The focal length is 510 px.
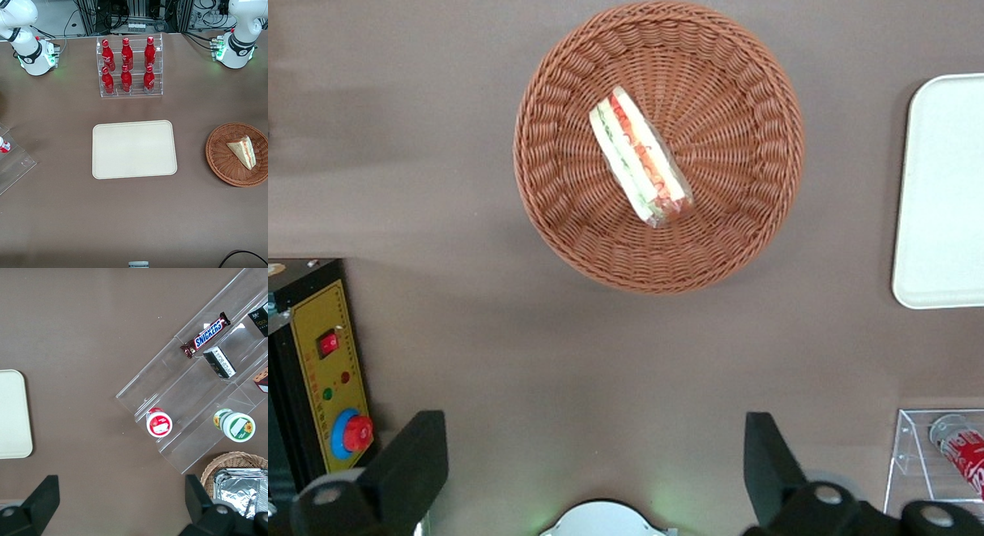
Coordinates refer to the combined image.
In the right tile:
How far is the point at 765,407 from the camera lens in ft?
2.165

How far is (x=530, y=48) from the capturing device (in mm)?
532

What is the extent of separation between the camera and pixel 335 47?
541 mm

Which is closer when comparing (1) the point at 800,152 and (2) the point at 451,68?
(1) the point at 800,152

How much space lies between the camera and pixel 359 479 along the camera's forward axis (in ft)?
0.382

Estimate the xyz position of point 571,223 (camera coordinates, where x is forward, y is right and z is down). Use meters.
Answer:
(0.565, -0.060, -0.050)

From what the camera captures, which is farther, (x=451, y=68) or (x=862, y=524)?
(x=451, y=68)

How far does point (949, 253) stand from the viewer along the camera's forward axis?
58.2 cm

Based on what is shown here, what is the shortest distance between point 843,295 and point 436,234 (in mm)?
492

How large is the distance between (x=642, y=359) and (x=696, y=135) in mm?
284

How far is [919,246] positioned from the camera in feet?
1.908

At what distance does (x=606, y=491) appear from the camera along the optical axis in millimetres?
713

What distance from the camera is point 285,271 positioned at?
570 millimetres

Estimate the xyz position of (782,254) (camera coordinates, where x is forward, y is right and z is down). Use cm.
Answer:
(59.3, 18.4, -1.6)

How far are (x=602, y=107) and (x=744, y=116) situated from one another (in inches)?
5.89

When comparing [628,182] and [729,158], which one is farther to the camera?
[729,158]

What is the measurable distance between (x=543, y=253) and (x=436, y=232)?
0.129 metres
